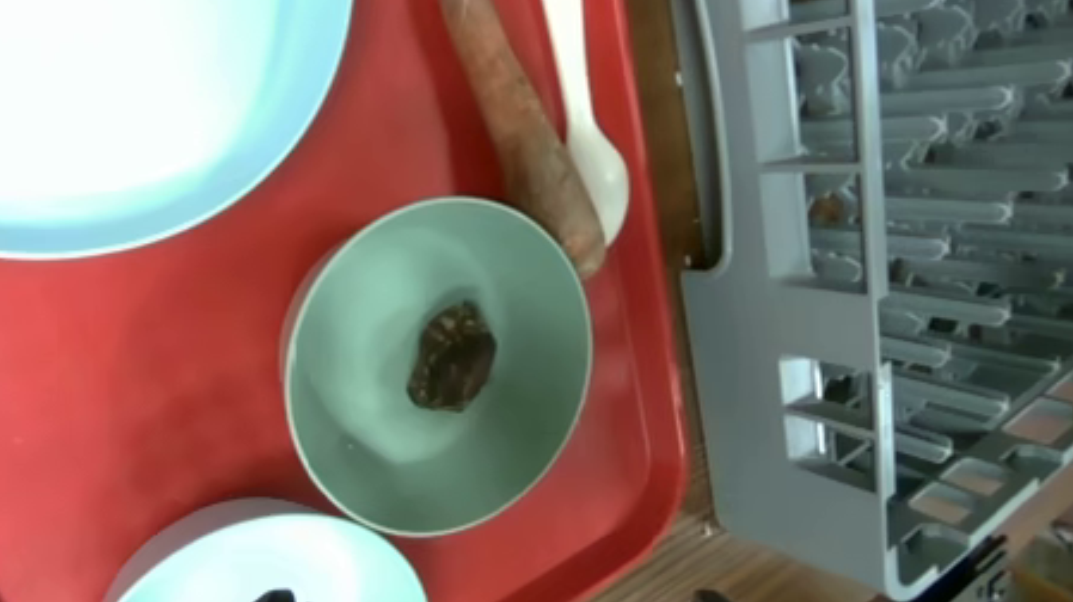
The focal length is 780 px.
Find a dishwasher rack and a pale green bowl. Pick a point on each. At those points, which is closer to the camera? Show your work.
Dishwasher rack: at (1012, 20), depth: about 45.2 cm
Pale green bowl: at (421, 471), depth: about 31.3 cm
Compare the depths: 31.3 < 45.2
Closer to the camera: pale green bowl
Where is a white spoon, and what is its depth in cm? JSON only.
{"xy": [586, 151], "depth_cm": 32.4}
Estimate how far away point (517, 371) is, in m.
0.32
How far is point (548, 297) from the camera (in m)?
0.30
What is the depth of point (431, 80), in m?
0.29
